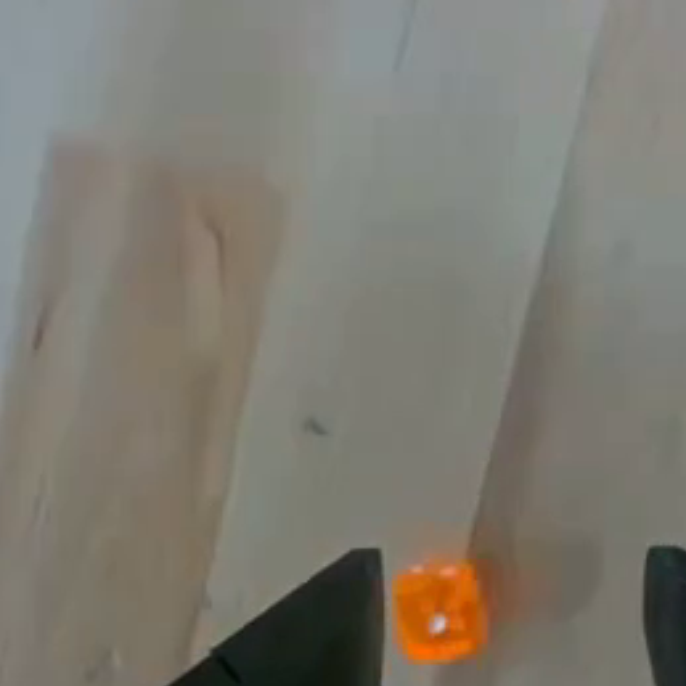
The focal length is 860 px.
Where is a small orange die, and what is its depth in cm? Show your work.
Pixel: (438, 589)
Edge pixels: (436, 566), (444, 661)
Size in pixels = √((444 - 436)² + (661 - 566)²) = 95 px
Real size ≈ 1.6 cm
Depth = focal length · real size / size in pixels = 860 · 1.6 / 95 = 14.5 cm
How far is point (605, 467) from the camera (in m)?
0.14
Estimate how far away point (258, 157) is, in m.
0.14
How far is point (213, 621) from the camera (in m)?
0.15
